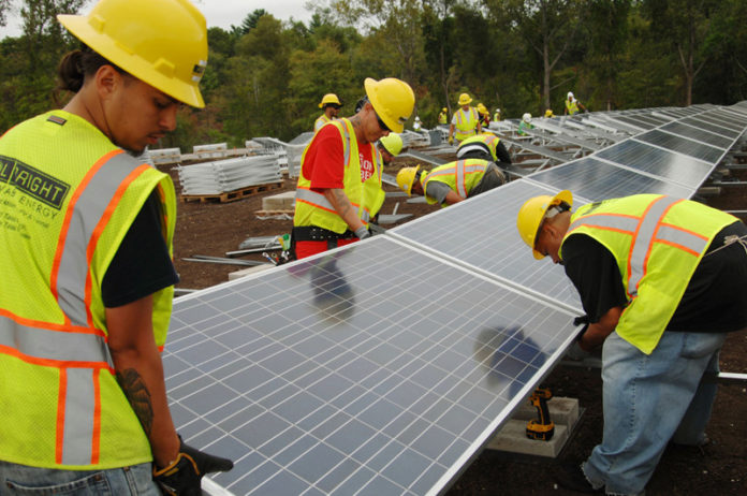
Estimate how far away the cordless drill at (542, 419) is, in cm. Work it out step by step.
Opposite edges: (545, 387), (538, 440)
Physical size ≈ 33.7 cm
Size in pixels = sqrt((545 - 538)^2 + (440 - 387)^2) = 53 px
Focal length ≈ 560 px
Distance from the camera = focal length * physical size / size in pixels = 560 * 33.7 / 53 = 356.1 cm
